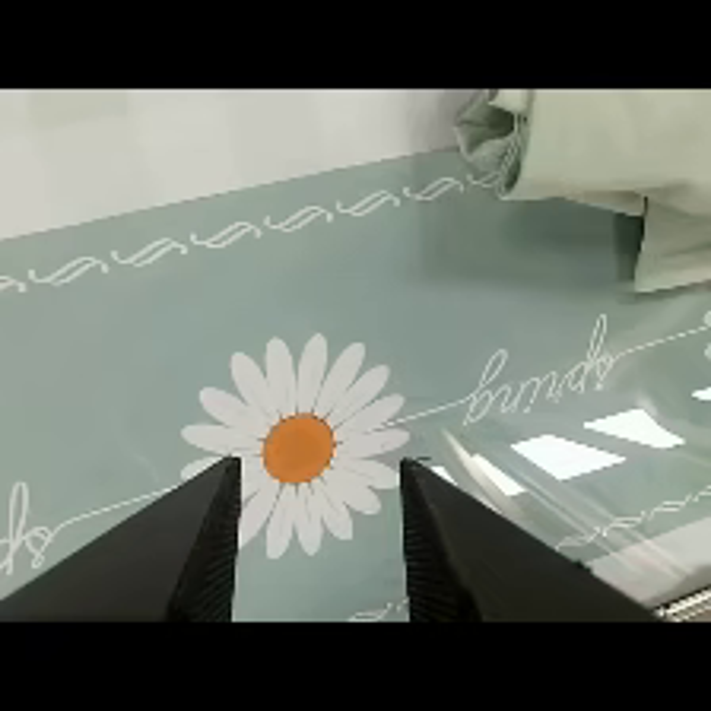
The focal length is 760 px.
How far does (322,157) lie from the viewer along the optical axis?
35.1 centimetres

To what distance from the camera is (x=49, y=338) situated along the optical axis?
0.332 metres

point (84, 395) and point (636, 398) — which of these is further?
point (636, 398)

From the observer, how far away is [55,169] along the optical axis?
1.029 feet

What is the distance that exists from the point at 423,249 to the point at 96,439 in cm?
18.2

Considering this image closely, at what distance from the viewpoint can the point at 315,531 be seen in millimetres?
404

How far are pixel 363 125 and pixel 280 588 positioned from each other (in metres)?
0.240

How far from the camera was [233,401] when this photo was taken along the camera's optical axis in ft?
1.209

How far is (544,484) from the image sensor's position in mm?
447

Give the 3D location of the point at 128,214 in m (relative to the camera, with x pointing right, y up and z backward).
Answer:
(-0.087, 0.066, -0.329)

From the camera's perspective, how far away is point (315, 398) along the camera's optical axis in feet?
1.255

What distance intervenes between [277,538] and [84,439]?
11.3 centimetres

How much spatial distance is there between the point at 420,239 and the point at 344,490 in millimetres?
136

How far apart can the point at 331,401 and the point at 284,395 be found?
2.6 centimetres

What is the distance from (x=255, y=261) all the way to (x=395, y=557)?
184mm

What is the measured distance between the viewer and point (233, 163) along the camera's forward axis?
338 millimetres

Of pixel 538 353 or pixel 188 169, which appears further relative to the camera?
pixel 538 353

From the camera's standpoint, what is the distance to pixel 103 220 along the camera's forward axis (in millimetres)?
326

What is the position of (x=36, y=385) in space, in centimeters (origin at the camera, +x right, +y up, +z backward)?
(-12.9, -0.8, -33.5)

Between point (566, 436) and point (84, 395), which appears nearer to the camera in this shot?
point (84, 395)

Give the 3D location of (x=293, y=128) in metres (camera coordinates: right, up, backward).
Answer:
(-0.017, 0.107, -0.342)
